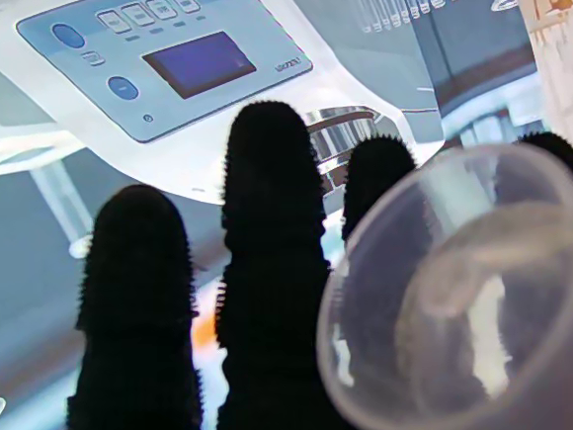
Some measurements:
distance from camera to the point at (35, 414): 554 millimetres
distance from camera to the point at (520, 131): 1190 millimetres
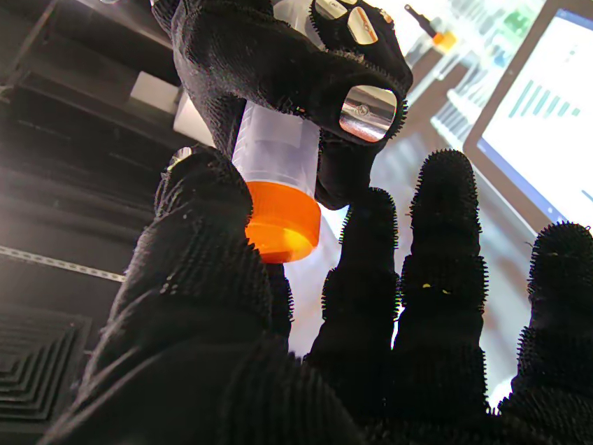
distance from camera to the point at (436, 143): 859 millimetres
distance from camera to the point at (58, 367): 1935 millimetres
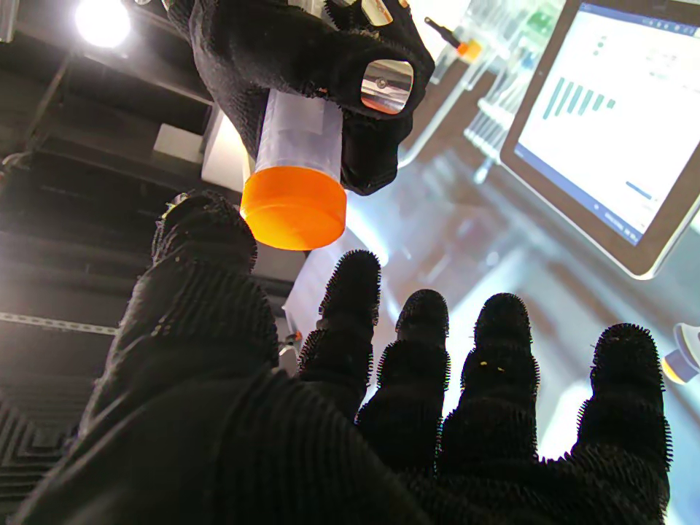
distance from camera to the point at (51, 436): 1752 millimetres
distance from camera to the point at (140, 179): 3606 millimetres
